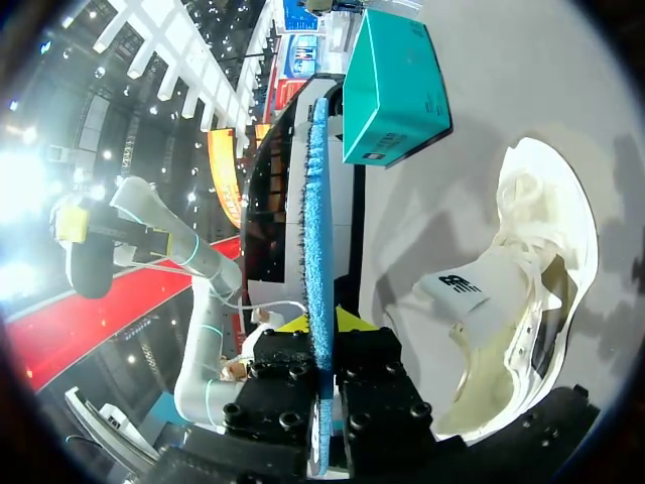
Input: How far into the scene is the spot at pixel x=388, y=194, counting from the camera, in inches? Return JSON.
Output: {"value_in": 25.0}
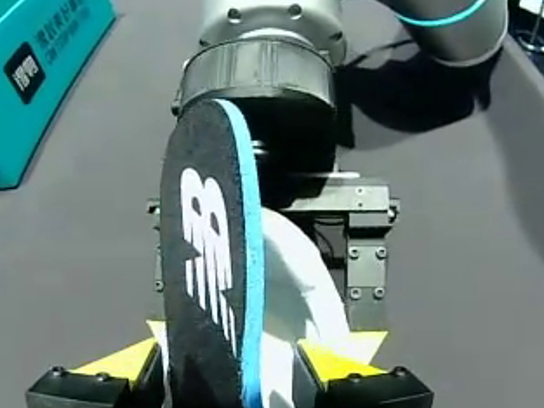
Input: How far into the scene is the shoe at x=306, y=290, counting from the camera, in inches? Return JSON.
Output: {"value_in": 5.3}
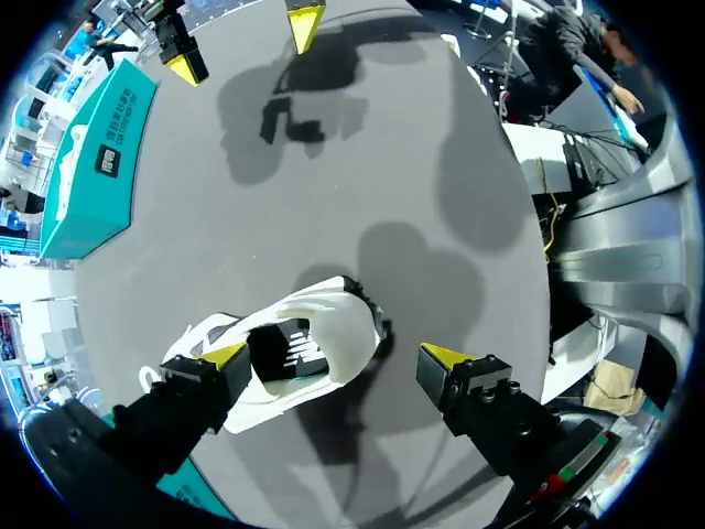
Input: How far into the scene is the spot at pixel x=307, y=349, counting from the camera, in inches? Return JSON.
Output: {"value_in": 8.0}
